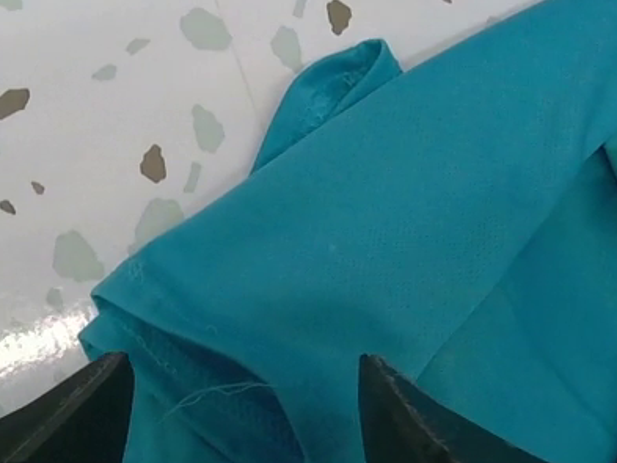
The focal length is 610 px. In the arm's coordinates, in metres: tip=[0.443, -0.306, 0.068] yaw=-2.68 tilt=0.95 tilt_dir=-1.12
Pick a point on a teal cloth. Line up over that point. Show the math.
Teal cloth: at (526, 217)
Going straight down, the gripper lands at: (244, 360)
Gap right in the picture ≈ 0.084 m
Gap up in the picture ≈ 0.042 m
Picture right, in the arm's axes = (cos(yaw), sin(yaw)) = (cos(-2.68), sin(-2.68)) = (-0.895, -0.445)
Picture up, in the arm's axes = (-sin(yaw), cos(yaw)) = (0.445, -0.895)
Move = gap right × picture right + gap up × picture up = 0.084 × (-0.895, -0.445) + 0.042 × (0.445, -0.895) = (-0.056, -0.075) m
Goal = tip + move = (0.443, -0.306) + (-0.056, -0.075) = (0.387, -0.381) m
Length of the move = √((-0.056)² + (-0.075)²) = 0.094 m
Lined up before moving (within 0.02 m)? 0.094 ≥ 0.02, so no
